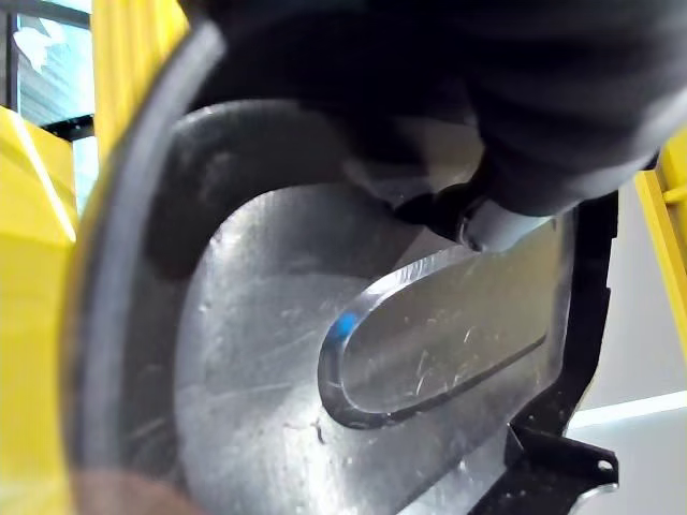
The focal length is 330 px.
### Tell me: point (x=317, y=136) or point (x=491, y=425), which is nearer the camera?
point (x=317, y=136)

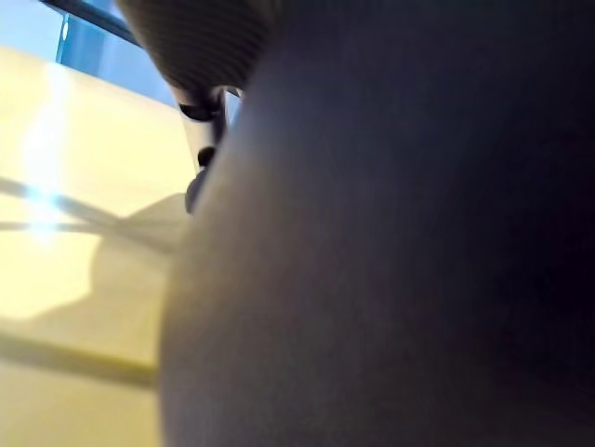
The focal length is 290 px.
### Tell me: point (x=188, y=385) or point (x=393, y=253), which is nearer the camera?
point (x=393, y=253)

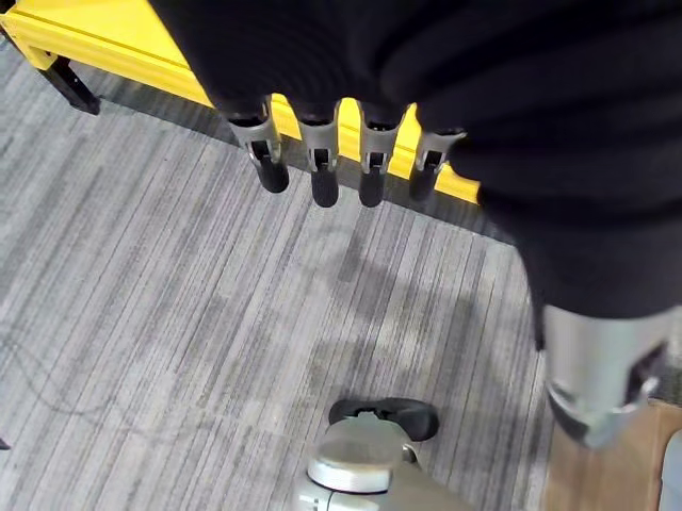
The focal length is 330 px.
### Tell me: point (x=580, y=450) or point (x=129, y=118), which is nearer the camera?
point (x=580, y=450)

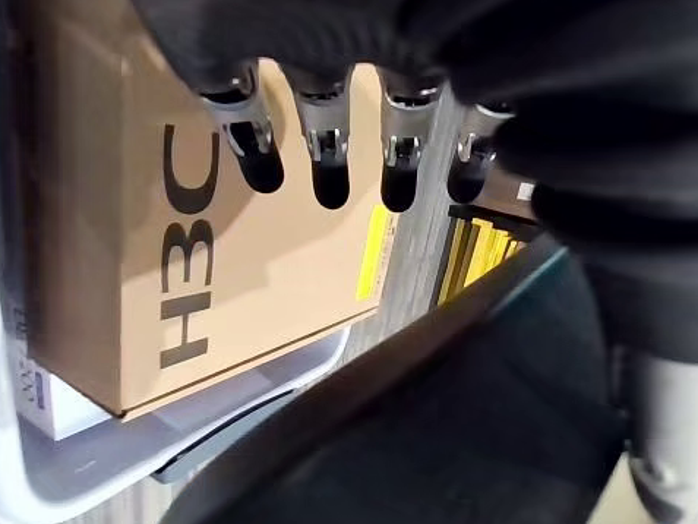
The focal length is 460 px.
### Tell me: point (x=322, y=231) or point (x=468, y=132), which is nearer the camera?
point (x=468, y=132)

